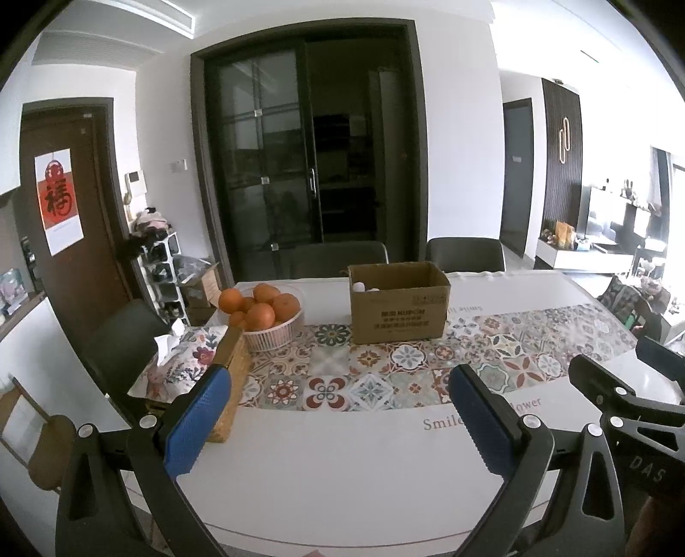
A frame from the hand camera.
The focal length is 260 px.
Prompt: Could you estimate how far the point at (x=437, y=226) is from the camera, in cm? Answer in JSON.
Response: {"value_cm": 169.6}

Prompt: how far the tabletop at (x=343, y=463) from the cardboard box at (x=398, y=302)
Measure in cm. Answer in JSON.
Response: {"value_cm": 35.9}

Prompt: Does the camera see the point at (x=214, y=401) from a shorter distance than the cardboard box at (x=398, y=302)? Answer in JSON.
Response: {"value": true}

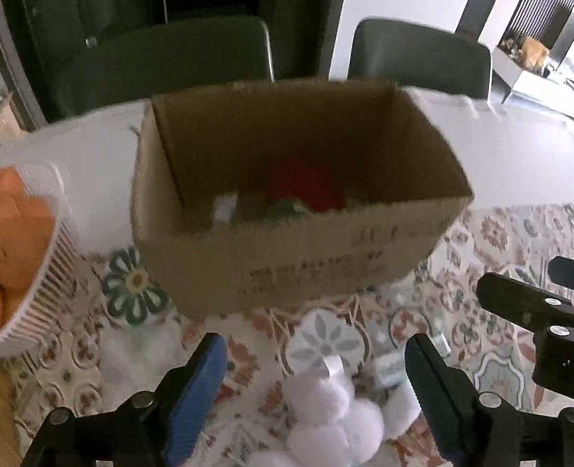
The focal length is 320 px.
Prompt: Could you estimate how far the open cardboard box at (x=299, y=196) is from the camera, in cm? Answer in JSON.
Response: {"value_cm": 30.3}

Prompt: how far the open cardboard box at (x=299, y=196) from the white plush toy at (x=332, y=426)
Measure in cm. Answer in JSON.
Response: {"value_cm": 20.7}

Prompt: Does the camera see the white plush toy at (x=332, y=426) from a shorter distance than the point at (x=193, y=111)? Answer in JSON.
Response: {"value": true}

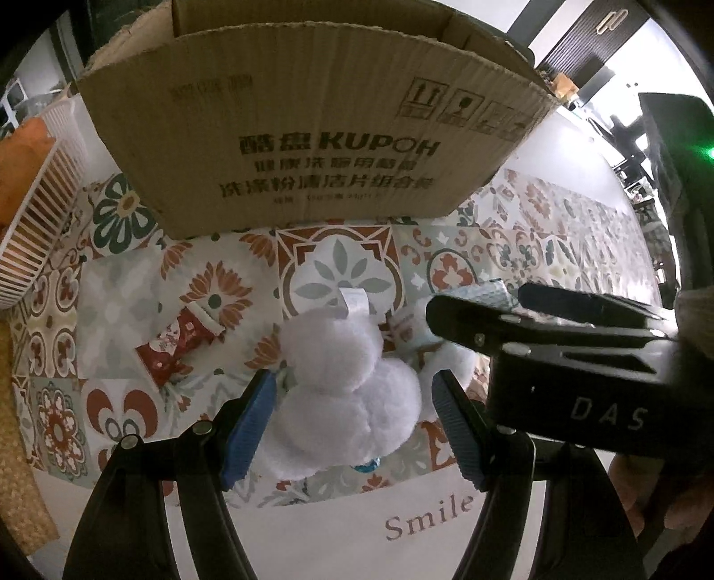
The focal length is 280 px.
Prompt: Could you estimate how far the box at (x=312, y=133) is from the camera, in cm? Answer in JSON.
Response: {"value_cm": 10.8}

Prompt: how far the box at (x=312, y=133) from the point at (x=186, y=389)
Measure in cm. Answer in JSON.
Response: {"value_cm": 17.2}

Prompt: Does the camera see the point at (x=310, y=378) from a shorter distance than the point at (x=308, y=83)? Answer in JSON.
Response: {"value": false}

